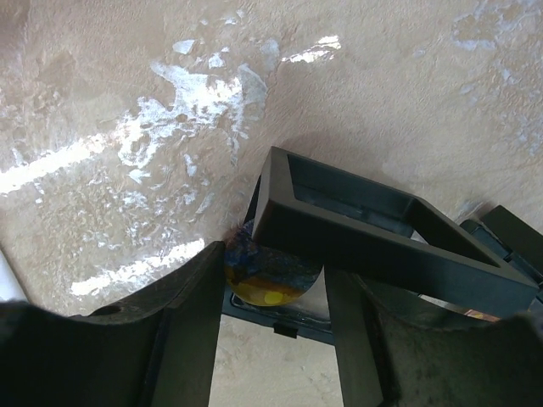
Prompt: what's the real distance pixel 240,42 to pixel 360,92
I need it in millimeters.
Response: About 50 mm apart.

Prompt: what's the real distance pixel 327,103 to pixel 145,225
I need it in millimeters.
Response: About 95 mm apart.

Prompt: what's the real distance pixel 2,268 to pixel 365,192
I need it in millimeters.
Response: About 167 mm apart.

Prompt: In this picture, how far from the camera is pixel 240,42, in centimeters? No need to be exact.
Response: I'd estimate 13 cm.

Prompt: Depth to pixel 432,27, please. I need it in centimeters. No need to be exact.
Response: It's roughly 13 cm from the lens.

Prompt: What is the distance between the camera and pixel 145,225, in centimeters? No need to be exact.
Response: It's about 15 cm away.

